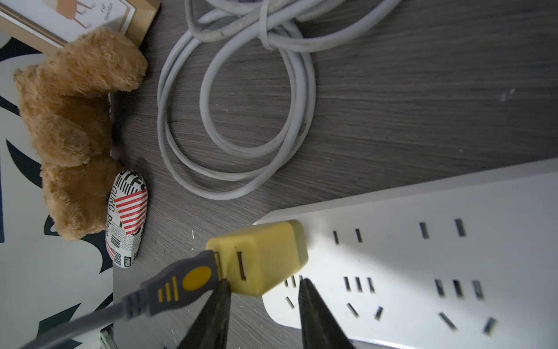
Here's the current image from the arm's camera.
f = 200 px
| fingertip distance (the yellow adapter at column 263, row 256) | 1.6 cm. |
